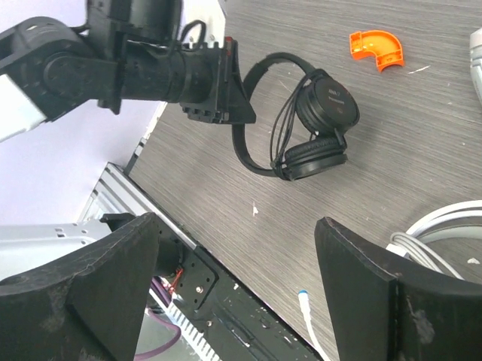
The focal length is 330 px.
fingertips to the small black headphones at column 322, row 103 along approach axis (centimeters) ... 20.0
the small black headphones at column 322, row 103 offset left or right (centimeters; use signs: + is right) ... +8.7
